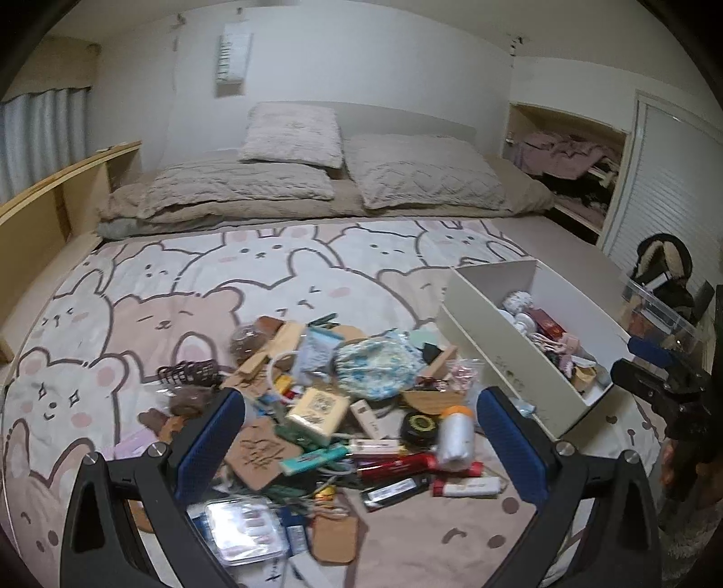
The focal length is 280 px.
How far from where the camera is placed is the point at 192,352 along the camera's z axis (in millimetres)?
397

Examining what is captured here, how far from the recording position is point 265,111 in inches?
33.71

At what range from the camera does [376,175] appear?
3.043 feet

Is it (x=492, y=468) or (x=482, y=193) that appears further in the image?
(x=482, y=193)

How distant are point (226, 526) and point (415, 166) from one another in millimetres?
1137

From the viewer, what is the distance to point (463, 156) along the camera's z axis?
105.4 cm

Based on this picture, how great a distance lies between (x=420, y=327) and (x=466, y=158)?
3.217ft

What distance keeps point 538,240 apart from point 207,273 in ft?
3.73

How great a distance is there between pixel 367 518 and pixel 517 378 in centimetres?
26.0

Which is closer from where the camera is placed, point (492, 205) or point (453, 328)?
point (453, 328)

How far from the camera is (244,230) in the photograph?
2.487 feet

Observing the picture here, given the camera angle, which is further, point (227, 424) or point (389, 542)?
point (389, 542)

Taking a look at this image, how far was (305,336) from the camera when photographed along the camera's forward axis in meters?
0.40

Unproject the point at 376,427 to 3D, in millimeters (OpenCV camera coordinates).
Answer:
(22, 141, 313)

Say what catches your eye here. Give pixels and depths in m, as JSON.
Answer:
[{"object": "crumpled blue-patterned pouch", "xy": [377, 364], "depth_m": 0.368}, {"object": "glossy silver bottle", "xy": [456, 435], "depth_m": 0.276}, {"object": "soft bear-print blanket", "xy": [136, 326], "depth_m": 0.413}]

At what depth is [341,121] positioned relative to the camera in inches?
41.87

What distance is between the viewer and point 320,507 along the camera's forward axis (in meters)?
0.23

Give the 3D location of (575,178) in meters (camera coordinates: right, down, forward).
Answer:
(1.055, -0.638, 0.924)
